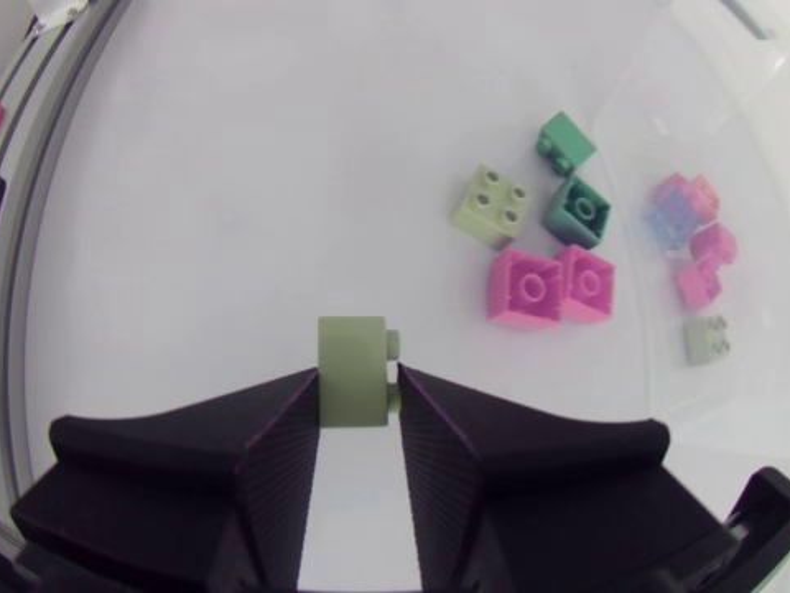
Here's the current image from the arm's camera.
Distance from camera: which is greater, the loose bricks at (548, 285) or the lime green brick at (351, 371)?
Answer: the loose bricks
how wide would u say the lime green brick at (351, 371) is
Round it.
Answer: 2 cm
